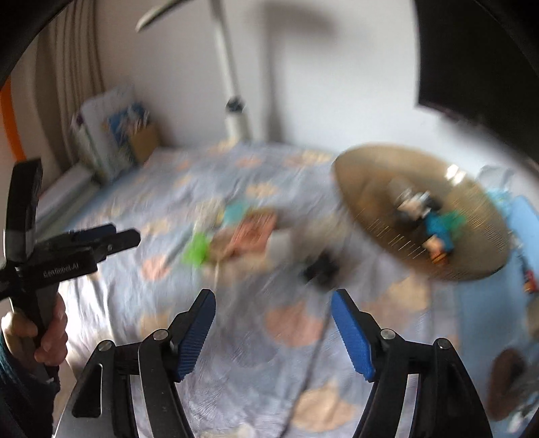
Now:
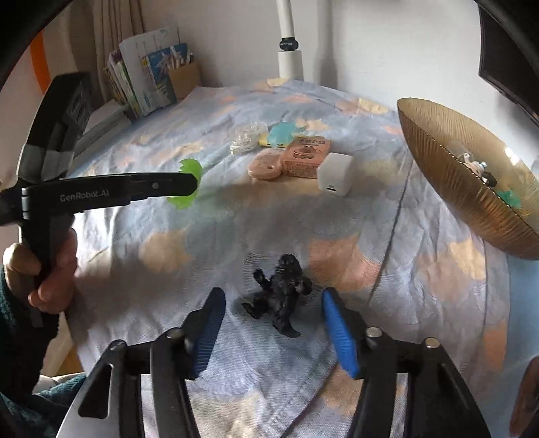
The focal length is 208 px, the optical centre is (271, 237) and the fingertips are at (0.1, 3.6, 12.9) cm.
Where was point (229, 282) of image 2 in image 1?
[212, 351]
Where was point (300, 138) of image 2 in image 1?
[250, 215]
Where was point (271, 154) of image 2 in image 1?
[227, 233]
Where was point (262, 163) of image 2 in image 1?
[221, 244]
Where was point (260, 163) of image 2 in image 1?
[219, 243]
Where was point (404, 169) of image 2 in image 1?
[344, 225]
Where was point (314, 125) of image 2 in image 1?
[264, 190]
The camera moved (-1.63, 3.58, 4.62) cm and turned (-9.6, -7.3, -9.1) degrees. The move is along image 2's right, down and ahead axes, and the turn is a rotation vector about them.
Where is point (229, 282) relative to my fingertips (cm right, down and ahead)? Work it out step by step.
In image 1: (212, 351)
Lens distortion: too large to triangulate
Depth by eye ≈ 13.5 cm
Right of the camera = (x - centre x) * depth / focal length = (229 - 271) * 13.5 / 208 = -2.7 cm
Down from the camera = (y - centre y) * depth / focal length = (282 - 237) * 13.5 / 208 = 2.9 cm
From the fingertips = (right, down, depth) - fingertips = (-2.7, 2.9, 13.5) - (0.1, 3.6, 12.9) = (-2.8, -0.7, 0.6) cm
Between the fingers? maybe
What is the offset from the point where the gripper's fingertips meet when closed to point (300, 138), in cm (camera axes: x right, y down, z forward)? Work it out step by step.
In image 1: (250, 215)
Lens distortion: too large to triangulate
Depth by eye ≈ 20.8 cm
Right of the camera ≈ 3.2 cm
Down from the camera ≈ -10.8 cm
From the fingertips = (right, down, depth) - fingertips = (3.2, -10.8, 20.8) - (0.1, 3.6, 12.9) = (3.1, -14.4, 7.9) cm
Between the fingers? no
